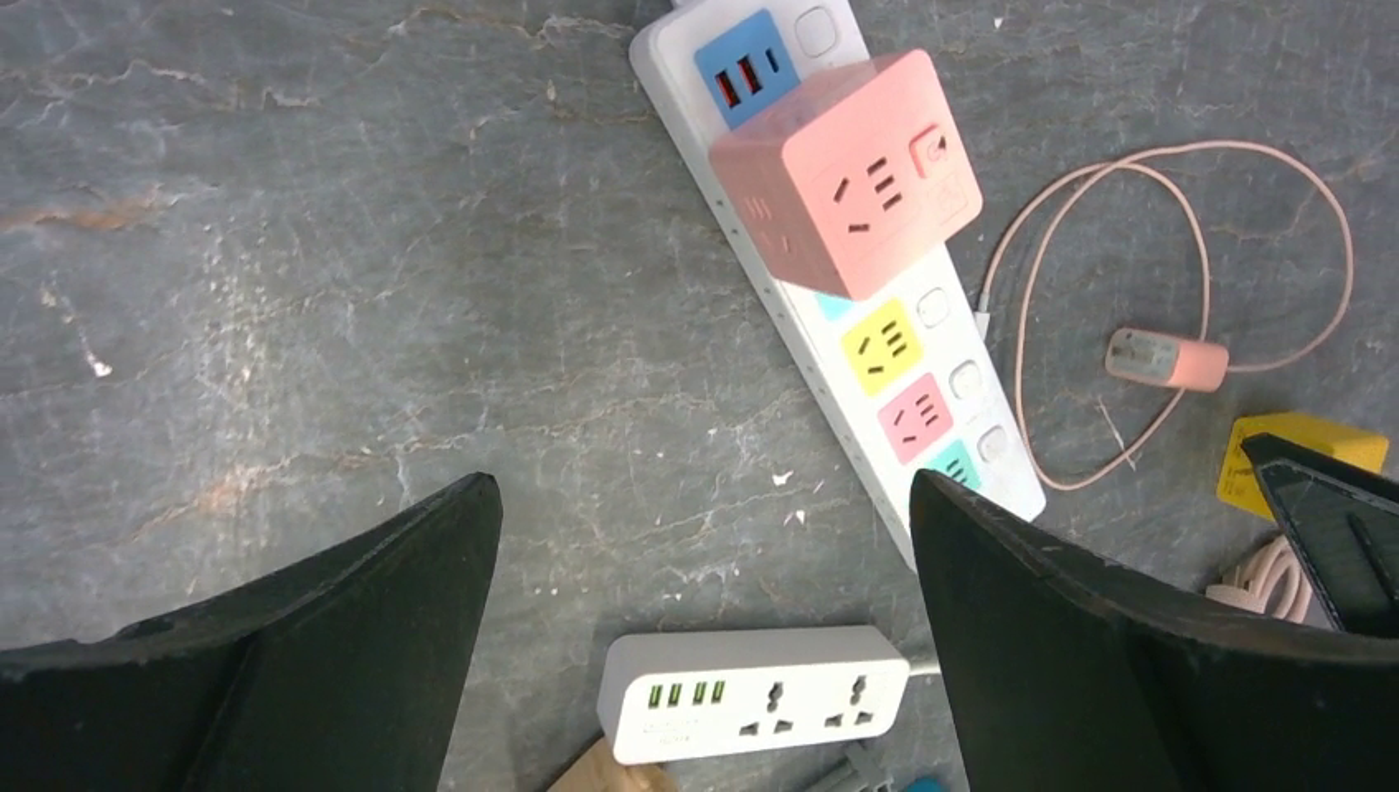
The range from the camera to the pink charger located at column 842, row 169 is 8.5 in.
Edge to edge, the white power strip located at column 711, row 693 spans 2.2 in.
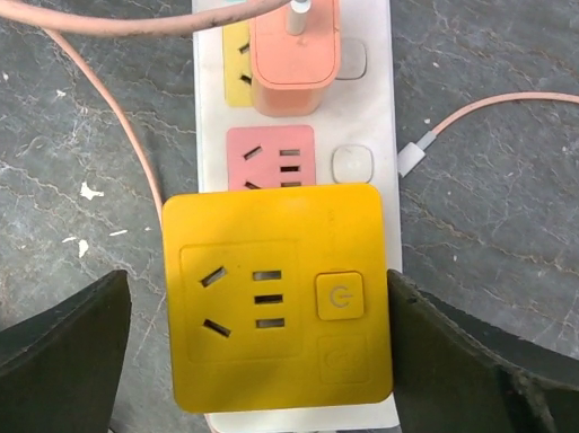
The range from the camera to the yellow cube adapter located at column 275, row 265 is 5.0 in.
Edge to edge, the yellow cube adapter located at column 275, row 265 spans 2.2 in.
